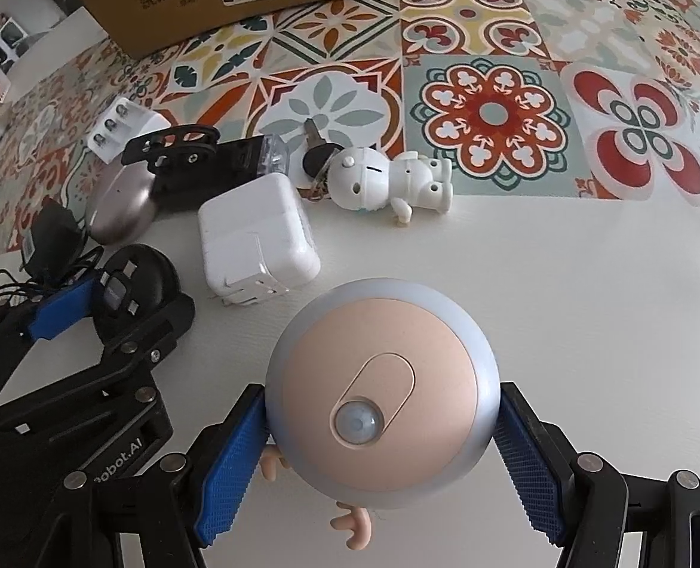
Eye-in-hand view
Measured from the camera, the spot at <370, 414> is 89 millimetres away.
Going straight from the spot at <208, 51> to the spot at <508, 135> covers 234 millimetres.
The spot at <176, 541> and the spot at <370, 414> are 56 millimetres apart.
